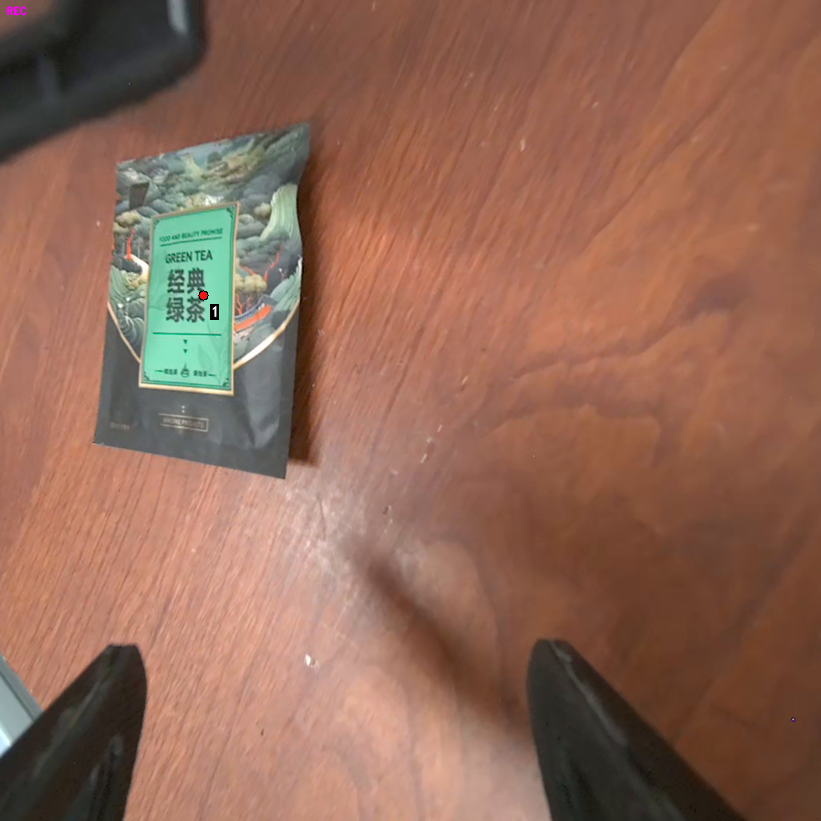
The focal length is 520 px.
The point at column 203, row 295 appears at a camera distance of 15.2cm.
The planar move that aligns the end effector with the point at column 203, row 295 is 4.1cm left and 4.1cm up.
